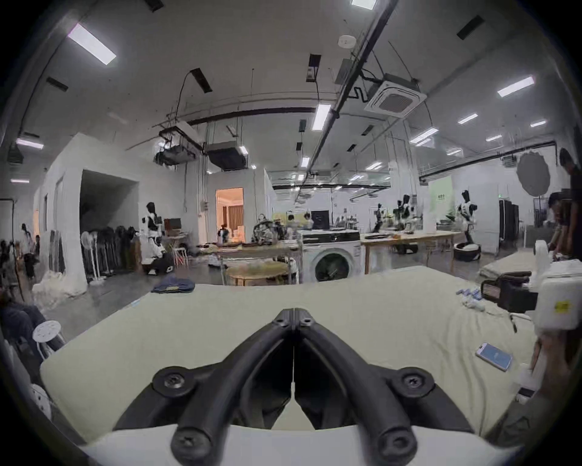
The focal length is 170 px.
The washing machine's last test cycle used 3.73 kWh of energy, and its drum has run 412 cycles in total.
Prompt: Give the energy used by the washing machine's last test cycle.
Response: 3.73 kWh

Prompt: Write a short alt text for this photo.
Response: Robot gripper over a pale green surface in a large workshop

Prompt: how far away is the surface at (420, 339) from the camera in this shot
Measure in metres. Format: JSON
Response: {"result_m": 0.41}

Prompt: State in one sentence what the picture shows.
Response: The picture shows a wide-angle view past a black gripper, across a pale green covered surface, into a spacious indoor workshop with a washing machine and tables.

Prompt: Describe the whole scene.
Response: A black gripper reaches over a broad surface covered in pale green cloth, with a dark folded item at its far left and a phone-like object on the right. Behind it is a large, bright workshop with a white front-loading washing machine, long tables and several black-and-white robot-like figures. Strip lights, ducts and pipes run across the high ceiling.

Prompt: depth of the point located at (362, 316)
Measure in metres. Format: JSON
Response: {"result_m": 0.65}

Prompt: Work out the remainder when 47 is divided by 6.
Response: 5

